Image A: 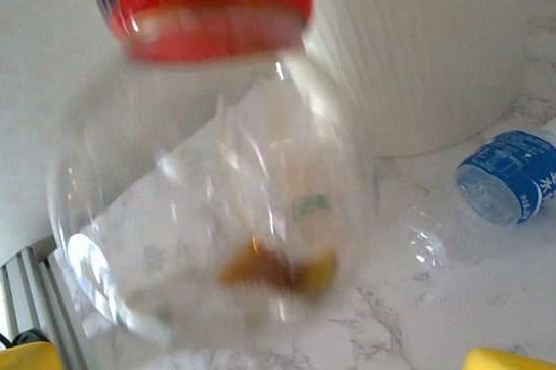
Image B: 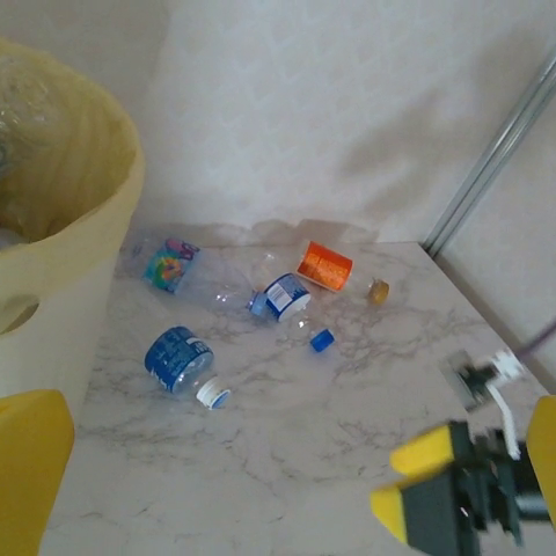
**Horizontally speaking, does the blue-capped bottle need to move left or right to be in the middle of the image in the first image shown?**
left

